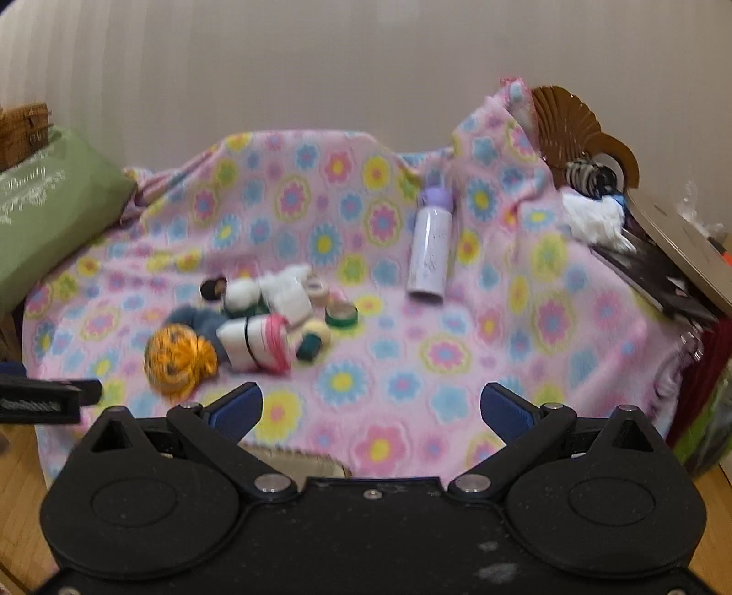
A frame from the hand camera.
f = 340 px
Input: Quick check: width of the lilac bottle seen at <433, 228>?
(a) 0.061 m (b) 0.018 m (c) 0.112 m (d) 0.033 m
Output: a
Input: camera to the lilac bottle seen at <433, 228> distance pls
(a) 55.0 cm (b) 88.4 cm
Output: a
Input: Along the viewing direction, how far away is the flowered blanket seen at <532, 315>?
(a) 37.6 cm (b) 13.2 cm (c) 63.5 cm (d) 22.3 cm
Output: a
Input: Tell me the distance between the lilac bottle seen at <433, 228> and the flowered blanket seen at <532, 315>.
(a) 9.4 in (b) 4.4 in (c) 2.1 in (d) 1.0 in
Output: a
